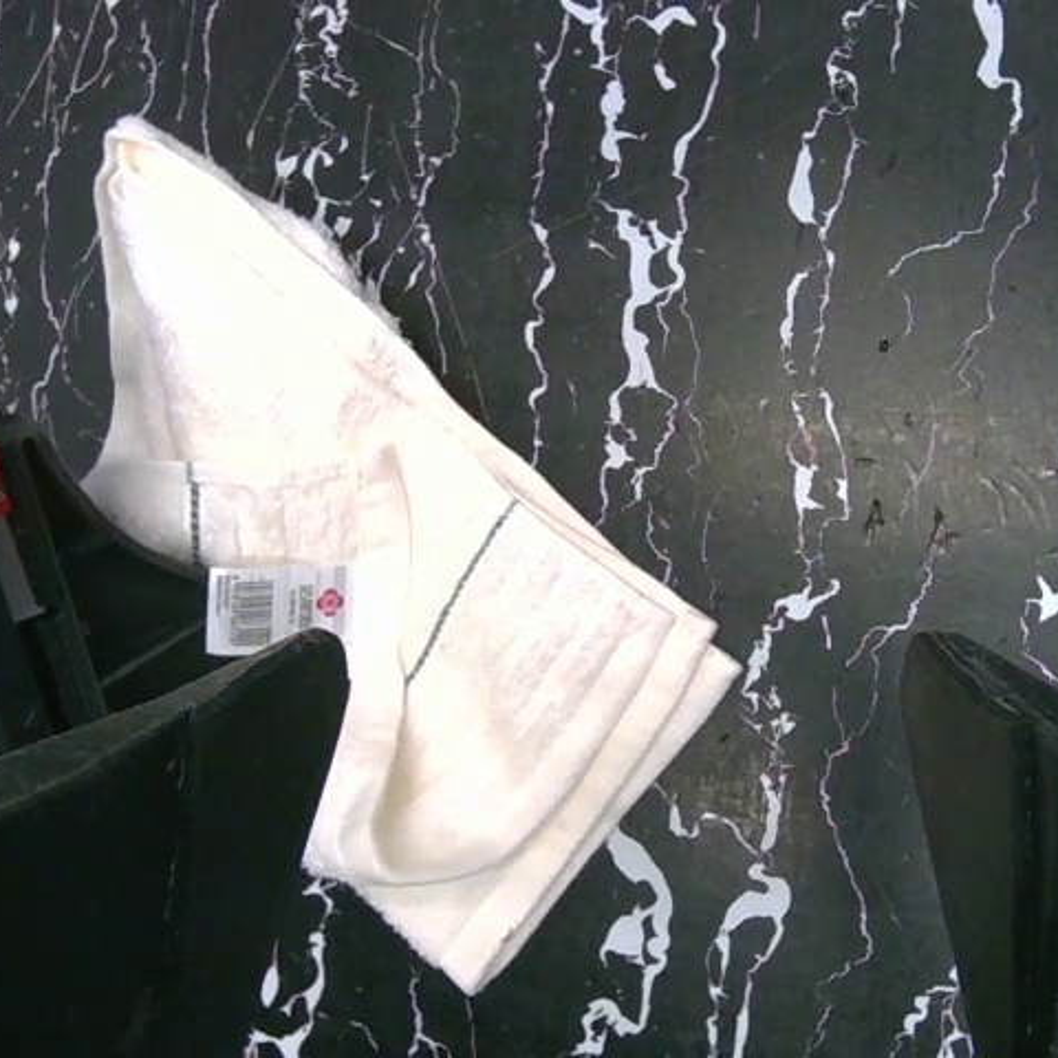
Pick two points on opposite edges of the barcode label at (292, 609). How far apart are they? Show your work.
Actual size ≈ 4.2 cm
Endpoints: (207, 613), (348, 607)
Size in the image = √((348 − 207)² + (613 − 607)²) = 141 px
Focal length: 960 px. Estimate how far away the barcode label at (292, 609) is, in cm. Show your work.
Depth = focal length × actual size ÷ size in the image = 960 × 4.2 ÷ 141 = 28.6 cm
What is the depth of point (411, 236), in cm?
34.8
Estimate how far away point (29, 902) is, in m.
0.073
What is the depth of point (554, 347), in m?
0.336
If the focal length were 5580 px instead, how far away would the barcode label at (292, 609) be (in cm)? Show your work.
Depth = focal length × actual size ÷ size in the image = 5580 × 4.2 ÷ 141 = 166.2 cm
